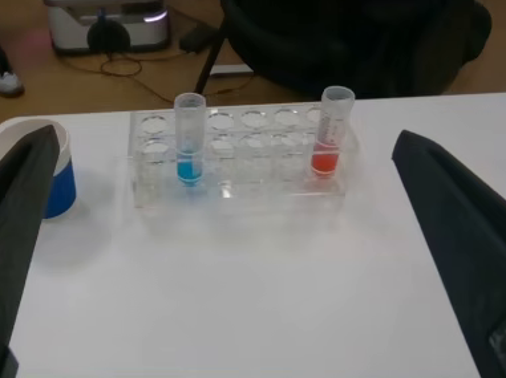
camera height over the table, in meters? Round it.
The camera is at 0.37 metres.
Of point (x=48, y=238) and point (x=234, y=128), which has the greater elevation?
Point (x=234, y=128) is higher.
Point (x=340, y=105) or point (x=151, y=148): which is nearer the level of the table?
Point (x=151, y=148) is lower.
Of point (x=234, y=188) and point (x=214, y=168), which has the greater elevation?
Point (x=214, y=168) is higher.
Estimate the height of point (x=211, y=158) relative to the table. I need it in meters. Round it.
Its height is 0.03 metres.
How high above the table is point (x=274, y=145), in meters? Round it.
Its height is 0.04 metres.
